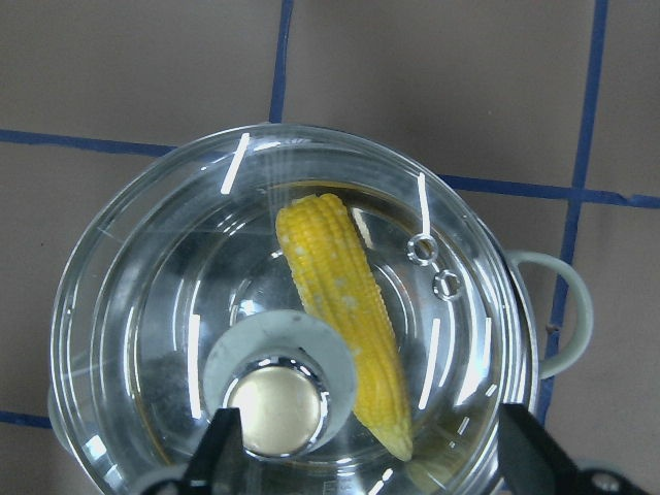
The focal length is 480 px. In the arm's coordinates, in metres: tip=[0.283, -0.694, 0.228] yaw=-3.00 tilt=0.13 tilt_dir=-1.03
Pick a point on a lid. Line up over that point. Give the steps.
Lid: at (179, 262)
Going straight down, the gripper lands at: (364, 345)
Gap right in the picture ≈ -0.108 m
Gap up in the picture ≈ 0.053 m
Picture right, in the arm's axes = (cos(yaw), sin(yaw)) = (cos(-3.00), sin(-3.00)) = (-0.990, -0.141)
Picture up, in the arm's axes = (-sin(yaw), cos(yaw)) = (0.141, -0.990)
Move = gap right × picture right + gap up × picture up = -0.108 × (-0.990, -0.141) + 0.053 × (0.141, -0.990) = (0.114, -0.037) m
Goal = tip + move = (0.283, -0.694) + (0.114, -0.037) = (0.397, -0.731) m
Length of the move = √(0.114² + (-0.037)²) = 0.120 m
Lined up before the move (within 0.02 m)? 0.120 ≥ 0.02, so no
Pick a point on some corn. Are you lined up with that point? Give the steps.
Corn: at (320, 241)
Going straight down, the gripper lands at: (364, 345)
Gap right in the picture ≈ -0.024 m
Gap up in the picture ≈ 0.063 m
Picture right, in the arm's axes = (cos(yaw), sin(yaw)) = (cos(-3.00), sin(-3.00)) = (-0.990, -0.141)
Picture up, in the arm's axes = (-sin(yaw), cos(yaw)) = (0.141, -0.990)
Move = gap right × picture right + gap up × picture up = -0.024 × (-0.990, -0.141) + 0.063 × (0.141, -0.990) = (0.033, -0.059) m
Goal = tip + move = (0.283, -0.694) + (0.033, -0.059) = (0.316, -0.753) m
Length of the move = √(0.033² + (-0.059)²) = 0.068 m
Lined up (within 0.02 m)? 0.068 ≥ 0.02, so no
